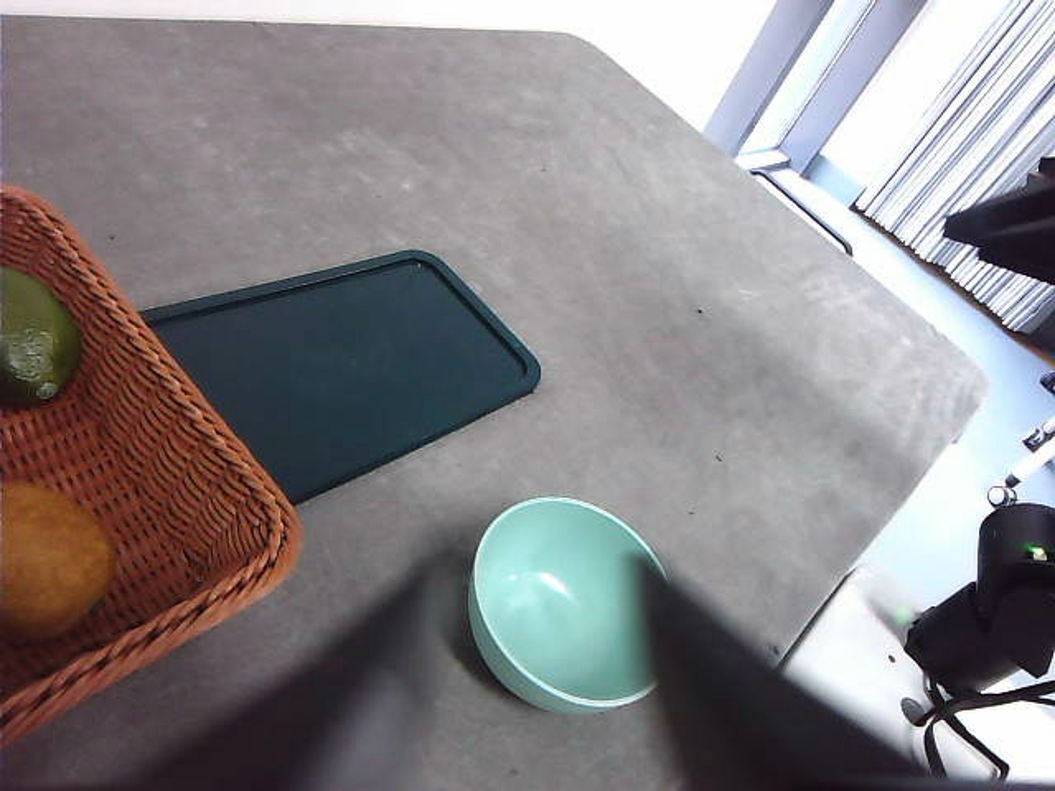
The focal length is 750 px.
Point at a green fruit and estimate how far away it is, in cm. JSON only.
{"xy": [38, 330], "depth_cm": 37.0}
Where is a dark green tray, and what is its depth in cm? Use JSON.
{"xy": [338, 369], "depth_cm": 50.8}
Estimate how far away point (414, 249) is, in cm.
62.8
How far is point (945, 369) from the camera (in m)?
0.880
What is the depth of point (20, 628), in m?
0.302
